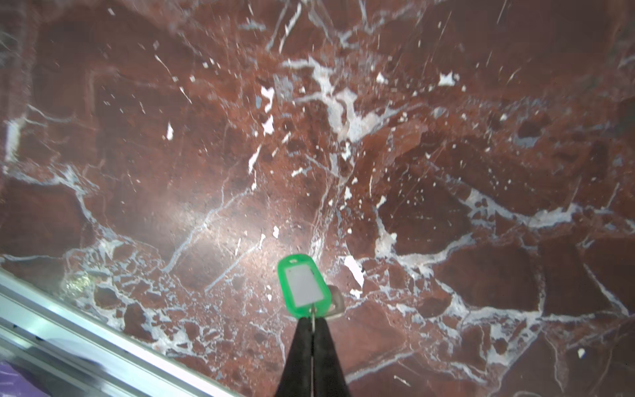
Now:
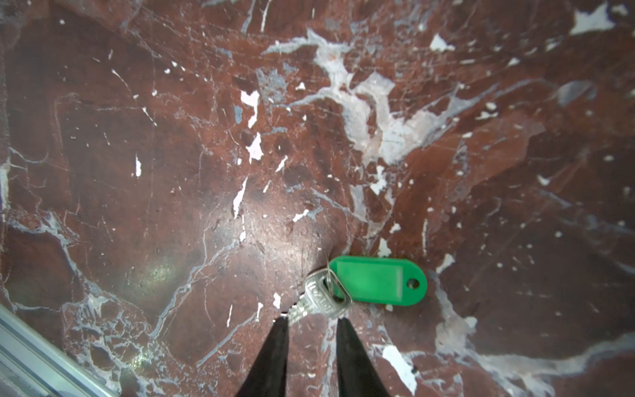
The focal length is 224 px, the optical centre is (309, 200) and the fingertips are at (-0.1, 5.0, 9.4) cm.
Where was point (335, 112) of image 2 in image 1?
[322, 108]
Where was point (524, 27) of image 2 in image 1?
[419, 77]
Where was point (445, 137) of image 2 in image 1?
[382, 129]
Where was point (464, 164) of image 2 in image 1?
[392, 145]
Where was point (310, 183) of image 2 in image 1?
[304, 150]
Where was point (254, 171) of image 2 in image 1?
[266, 141]
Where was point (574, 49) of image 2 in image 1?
[439, 92]
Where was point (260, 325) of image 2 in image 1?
[262, 251]
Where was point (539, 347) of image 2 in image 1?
[426, 247]
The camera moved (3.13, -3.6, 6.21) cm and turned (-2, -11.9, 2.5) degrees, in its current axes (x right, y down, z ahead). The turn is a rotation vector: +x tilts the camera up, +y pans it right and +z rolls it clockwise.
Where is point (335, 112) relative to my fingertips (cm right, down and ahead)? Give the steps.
Match in image 1: (322, 108)
Lens distortion: small
Corrected for the turn = (322, 108) rotated by (2, 11.9, -2.5) degrees = (366, 94)
Shift in x = 366 - 335 = 31 px
Pixels from centre = 366 - 309 = 57 px
Depth = (focal length * move right - pixels from centre * move ahead) / shift = (224 * 3.13 - 57 * 6.21) / 31 = (701.12 - 353.97) / 31 = 347.15 / 31 = 11.2 cm
Right of the camera: about 1.3 cm
Down from the camera: about -4.1 cm
Offset = (right, down, depth) - fingertips = (1.3, -4.1, 11.2) - (-0.1, 5.0, 9.4) = (1.4, -9.1, 1.8) cm
Between the fingers? no
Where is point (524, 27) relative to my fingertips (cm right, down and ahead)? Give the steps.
Match in image 1: (419, 77)
Lens distortion: small
Corrected for the turn = (419, 77) rotated by (2, 11.9, -2.5) degrees = (481, 42)
Shift in x = 481 - 524 = -43 px
Pixels from centre = 481 - 309 = 172 px
Depth = (focal length * move right - pixels from centre * move ahead) / shift = (224 * 3.13 - 172 * 6.21) / (-43) = (701.12 - 1068.12) / (-43) = -367 / (-43) = 8.5 cm
Right of the camera: about 8.1 cm
Down from the camera: about -6.1 cm
Offset = (right, down, depth) - fingertips = (8.1, -6.1, 8.5) - (-0.1, 5.0, 9.4) = (8.2, -11.1, -0.9) cm
Between the fingers? no
